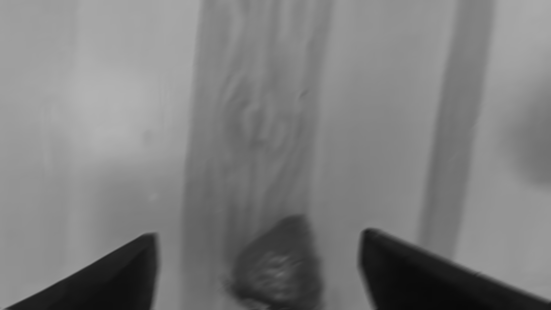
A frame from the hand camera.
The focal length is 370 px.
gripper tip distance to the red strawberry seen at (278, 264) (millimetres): 16
